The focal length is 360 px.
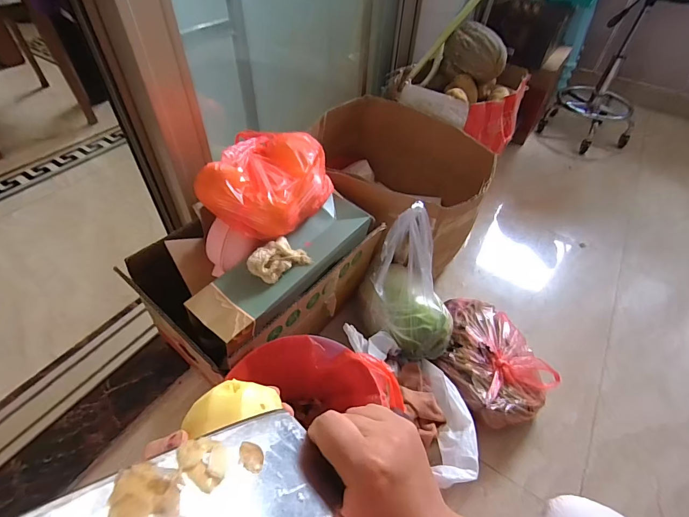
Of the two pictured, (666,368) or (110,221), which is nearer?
(666,368)

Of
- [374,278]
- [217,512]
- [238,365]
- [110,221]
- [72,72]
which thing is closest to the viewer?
[217,512]

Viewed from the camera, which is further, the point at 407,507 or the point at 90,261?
the point at 90,261

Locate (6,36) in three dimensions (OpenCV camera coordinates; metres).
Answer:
(-1.662, -1.092, 1.783)

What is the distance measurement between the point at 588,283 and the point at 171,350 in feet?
3.81

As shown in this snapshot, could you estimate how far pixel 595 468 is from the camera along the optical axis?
0.74 metres

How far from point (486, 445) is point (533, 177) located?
1.17 m

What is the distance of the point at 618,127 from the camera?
1.66 m

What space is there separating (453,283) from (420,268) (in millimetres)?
423

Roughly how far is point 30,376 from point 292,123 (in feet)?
2.85

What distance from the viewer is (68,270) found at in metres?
0.96

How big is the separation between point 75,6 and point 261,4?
0.39 m

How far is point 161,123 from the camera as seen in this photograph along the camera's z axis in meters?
0.65

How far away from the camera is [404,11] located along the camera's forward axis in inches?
48.78

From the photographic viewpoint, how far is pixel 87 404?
29.77 inches

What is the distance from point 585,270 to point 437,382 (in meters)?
0.71

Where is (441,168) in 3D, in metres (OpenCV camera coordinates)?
(0.295, -0.275, 1.104)

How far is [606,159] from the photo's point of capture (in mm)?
1598

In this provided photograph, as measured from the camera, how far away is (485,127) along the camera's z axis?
106.0 centimetres

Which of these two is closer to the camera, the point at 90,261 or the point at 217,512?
the point at 217,512

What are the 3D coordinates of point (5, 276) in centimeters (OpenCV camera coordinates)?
(-87.3, 4.5, 93.3)

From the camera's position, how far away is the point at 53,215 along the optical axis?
3.618ft

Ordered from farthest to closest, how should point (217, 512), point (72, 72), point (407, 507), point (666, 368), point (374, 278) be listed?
point (72, 72) → point (666, 368) → point (374, 278) → point (407, 507) → point (217, 512)
